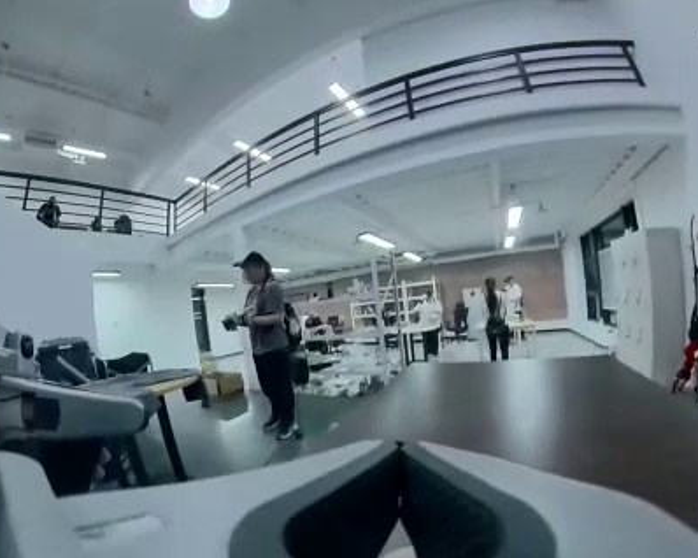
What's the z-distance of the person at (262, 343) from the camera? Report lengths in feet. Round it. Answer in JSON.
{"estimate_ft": 7}
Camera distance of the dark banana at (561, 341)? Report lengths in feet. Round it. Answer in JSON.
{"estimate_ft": null}
